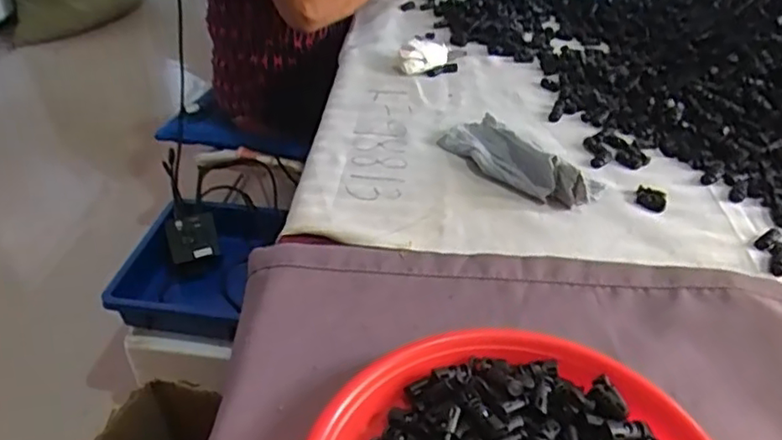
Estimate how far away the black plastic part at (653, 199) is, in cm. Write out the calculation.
Edge pixels: (635, 194), (666, 203)
True span ≈ 3.2 cm
Span in pixels = √((666 - 635)² + (203 - 194)²) = 32 px
Focal length ≈ 630 px
Distance = focal length × true span / span in pixels = 630 × 3.2 / 32 = 63.0 cm
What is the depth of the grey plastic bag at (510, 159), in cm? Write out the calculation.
Edge pixels: (455, 125), (585, 202)
True span ≈ 15.8 cm
Span in pixels = √((585 - 455)² + (202 - 125)²) = 151 px
Distance = focal length × true span / span in pixels = 630 × 15.8 / 151 = 65.9 cm
